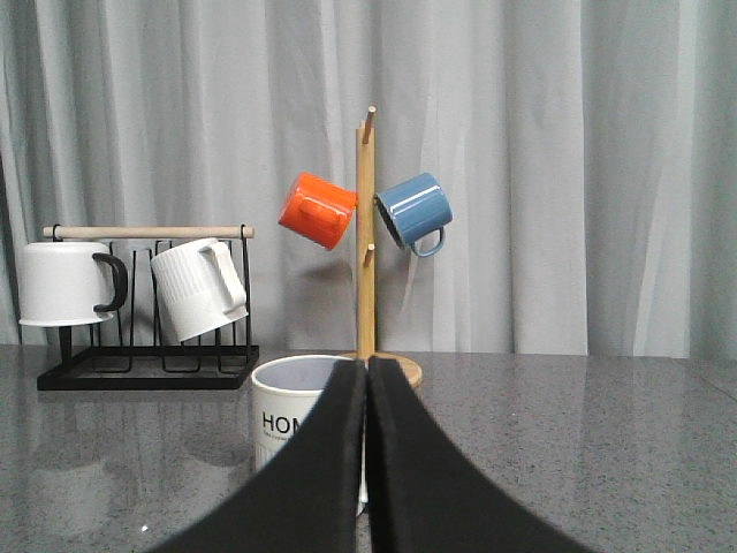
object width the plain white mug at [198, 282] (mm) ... 87
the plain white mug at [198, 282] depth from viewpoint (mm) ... 627
